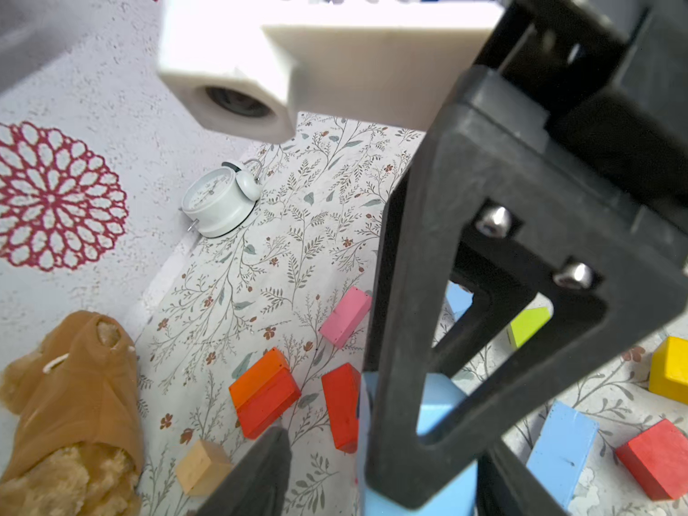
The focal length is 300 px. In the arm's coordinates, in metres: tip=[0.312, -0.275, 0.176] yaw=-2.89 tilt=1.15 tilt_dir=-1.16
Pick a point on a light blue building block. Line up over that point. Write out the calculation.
Light blue building block: at (445, 515)
Where the gripper would land: (463, 483)
Offset right in the picture ≈ 0.017 m (measured in the arm's xy plane; from this camera angle, the point appears left of the landing spot)
Offset up in the picture ≈ -0.018 m
Picture right, in the arm's axes = (cos(yaw), sin(yaw)) = (cos(-2.89), sin(-2.89)) = (-0.969, -0.249)
Picture up, in the arm's axes = (-sin(yaw), cos(yaw)) = (0.249, -0.969)
Move = offset right * picture right + offset up * picture up = 0.017 * (-0.969, -0.249) + (-0.018) * (0.249, -0.969) = (-0.021, 0.013) m
Goal = tip + move = (0.312, -0.275) + (-0.021, 0.013) = (0.291, -0.262) m
Distance to move = sqrt((-0.021)^2 + 0.013^2) = 0.025 m
Lined up before the move (within 0.02 m)? 0.025 >= 0.02, so no
